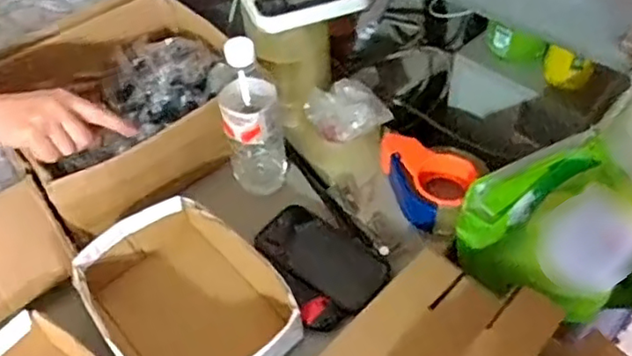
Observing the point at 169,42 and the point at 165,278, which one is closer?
the point at 165,278

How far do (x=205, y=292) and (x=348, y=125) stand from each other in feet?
0.963

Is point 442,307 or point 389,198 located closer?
point 442,307

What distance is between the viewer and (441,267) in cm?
69.0

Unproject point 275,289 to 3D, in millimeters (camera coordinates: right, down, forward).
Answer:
(-45, 125, 701)

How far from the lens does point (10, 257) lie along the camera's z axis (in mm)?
706

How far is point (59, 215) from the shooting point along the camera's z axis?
74.3 centimetres

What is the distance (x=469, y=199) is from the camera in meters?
0.743

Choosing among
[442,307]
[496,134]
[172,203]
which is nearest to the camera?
[442,307]

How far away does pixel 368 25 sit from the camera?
1047 mm

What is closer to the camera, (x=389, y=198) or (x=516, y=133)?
(x=389, y=198)

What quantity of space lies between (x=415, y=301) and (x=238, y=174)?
12.03 inches

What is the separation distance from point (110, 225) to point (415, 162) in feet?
1.270

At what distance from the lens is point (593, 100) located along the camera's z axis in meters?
0.796

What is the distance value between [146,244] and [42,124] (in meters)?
0.183

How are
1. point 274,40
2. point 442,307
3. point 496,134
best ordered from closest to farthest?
point 442,307 < point 274,40 < point 496,134

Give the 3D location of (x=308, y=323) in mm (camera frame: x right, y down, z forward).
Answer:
(-8, 165, 708)

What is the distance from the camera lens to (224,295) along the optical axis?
80.1 cm

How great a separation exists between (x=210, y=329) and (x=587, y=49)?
21.25 inches

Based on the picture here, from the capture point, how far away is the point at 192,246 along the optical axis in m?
0.788

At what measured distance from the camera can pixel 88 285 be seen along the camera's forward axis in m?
0.706

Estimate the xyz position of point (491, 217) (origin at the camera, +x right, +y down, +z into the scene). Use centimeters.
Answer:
(20.2, 4.5, 72.1)

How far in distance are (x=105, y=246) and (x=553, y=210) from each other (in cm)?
52.8
